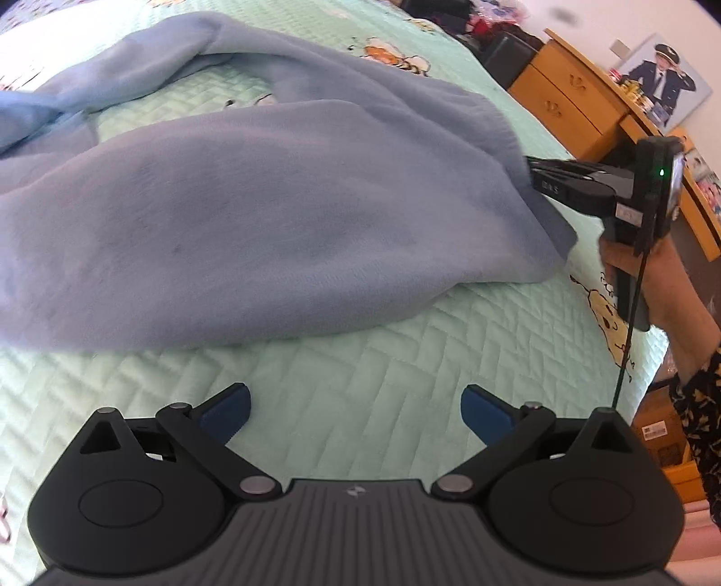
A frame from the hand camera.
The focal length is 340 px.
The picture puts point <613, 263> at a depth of 219mm.
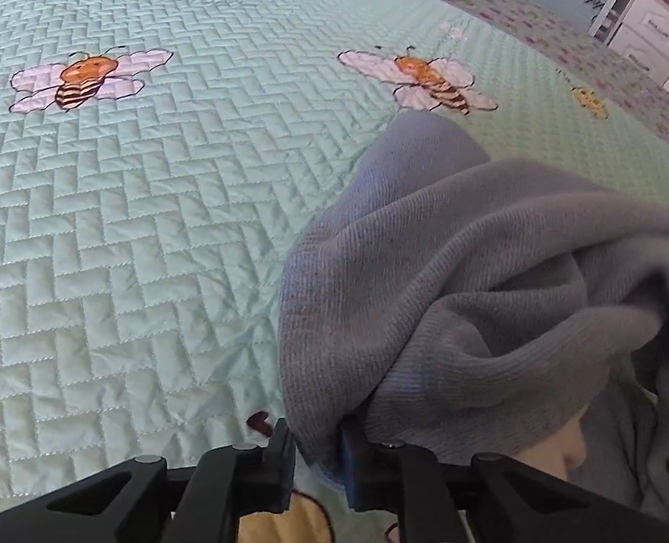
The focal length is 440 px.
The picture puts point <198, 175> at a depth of 265mm.
